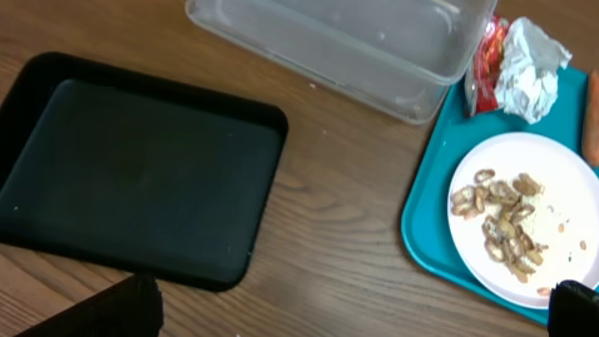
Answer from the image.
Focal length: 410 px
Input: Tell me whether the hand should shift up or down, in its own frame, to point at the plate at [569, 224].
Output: down
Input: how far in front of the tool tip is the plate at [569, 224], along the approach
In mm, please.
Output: about 289 millimeters
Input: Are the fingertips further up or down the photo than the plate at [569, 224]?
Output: down
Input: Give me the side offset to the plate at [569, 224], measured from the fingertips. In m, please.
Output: 0.230 meters right
